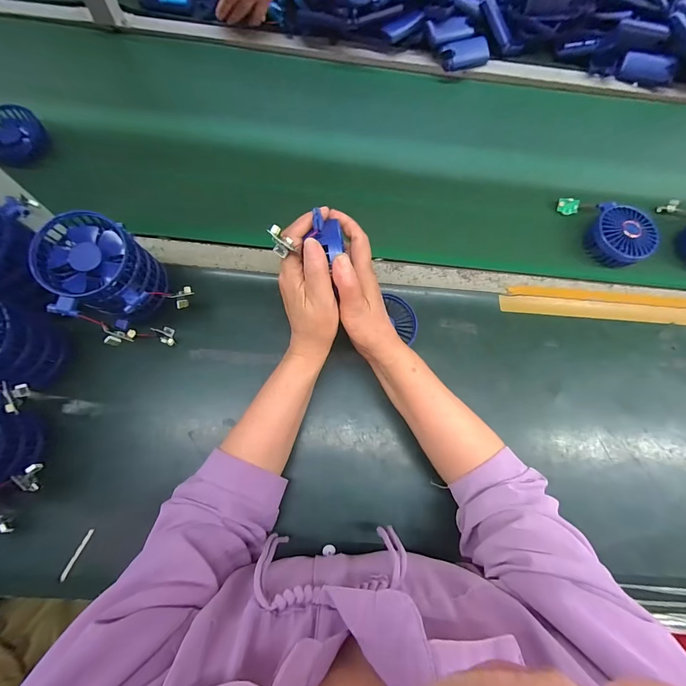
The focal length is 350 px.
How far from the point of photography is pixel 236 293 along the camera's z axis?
513 millimetres

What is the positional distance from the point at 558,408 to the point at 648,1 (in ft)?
2.380

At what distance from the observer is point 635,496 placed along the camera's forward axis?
1.432ft

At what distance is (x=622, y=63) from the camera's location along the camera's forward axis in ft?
2.044

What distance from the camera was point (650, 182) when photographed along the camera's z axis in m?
0.743

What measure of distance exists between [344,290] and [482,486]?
24.0 centimetres

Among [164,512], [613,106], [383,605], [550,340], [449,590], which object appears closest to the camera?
[383,605]

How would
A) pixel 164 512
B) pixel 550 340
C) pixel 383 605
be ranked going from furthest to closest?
1. pixel 550 340
2. pixel 164 512
3. pixel 383 605

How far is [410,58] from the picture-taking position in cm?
62.1

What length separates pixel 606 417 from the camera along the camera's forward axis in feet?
1.516

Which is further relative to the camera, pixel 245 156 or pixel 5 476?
pixel 245 156

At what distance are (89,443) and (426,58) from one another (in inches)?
31.36

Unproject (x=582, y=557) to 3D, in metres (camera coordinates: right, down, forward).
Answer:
(0.174, 0.156, 0.253)

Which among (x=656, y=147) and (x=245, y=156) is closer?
(x=245, y=156)

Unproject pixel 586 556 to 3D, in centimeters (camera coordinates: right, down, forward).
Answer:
(17.9, 15.7, 25.6)

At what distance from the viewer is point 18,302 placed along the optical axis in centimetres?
36.2

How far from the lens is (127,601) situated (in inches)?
8.63

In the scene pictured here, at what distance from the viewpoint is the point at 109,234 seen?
363mm

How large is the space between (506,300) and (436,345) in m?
0.126

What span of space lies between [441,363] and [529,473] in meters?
0.158

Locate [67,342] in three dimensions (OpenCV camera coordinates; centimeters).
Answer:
(-33.0, -0.1, 41.7)

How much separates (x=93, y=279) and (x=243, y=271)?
0.177 meters
